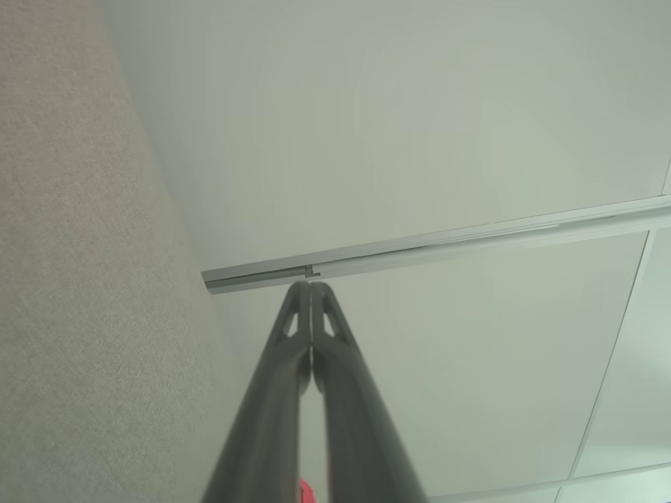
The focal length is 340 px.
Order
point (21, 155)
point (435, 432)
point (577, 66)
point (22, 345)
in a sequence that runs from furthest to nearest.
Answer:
point (435, 432)
point (577, 66)
point (21, 155)
point (22, 345)

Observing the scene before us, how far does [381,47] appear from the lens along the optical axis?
56.7 cm

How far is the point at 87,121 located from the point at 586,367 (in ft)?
4.01

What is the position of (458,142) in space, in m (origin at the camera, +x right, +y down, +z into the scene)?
(0.226, -0.201, 0.653)

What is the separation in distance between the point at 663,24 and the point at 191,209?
0.89 meters

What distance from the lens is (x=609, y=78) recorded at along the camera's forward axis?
624 mm

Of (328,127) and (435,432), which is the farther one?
(435,432)

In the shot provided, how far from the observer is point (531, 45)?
1.929 feet

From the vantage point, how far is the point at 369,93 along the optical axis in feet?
1.96

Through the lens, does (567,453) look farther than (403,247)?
Yes

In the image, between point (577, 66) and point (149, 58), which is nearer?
point (149, 58)

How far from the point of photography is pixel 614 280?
0.84 m

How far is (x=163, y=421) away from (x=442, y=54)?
25.24 inches

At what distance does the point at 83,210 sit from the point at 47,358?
0.10 metres

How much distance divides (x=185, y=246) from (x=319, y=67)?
37.9 cm

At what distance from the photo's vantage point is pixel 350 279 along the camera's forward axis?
772 mm

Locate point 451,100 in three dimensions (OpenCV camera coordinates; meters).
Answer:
(0.201, -0.263, 0.617)

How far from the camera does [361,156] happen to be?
646mm

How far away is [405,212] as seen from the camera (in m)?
0.71

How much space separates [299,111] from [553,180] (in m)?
0.52

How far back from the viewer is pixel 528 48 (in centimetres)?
58.9

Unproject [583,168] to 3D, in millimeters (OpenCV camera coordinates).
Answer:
(489, -163, 701)

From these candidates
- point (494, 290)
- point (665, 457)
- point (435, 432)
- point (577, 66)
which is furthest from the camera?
point (665, 457)
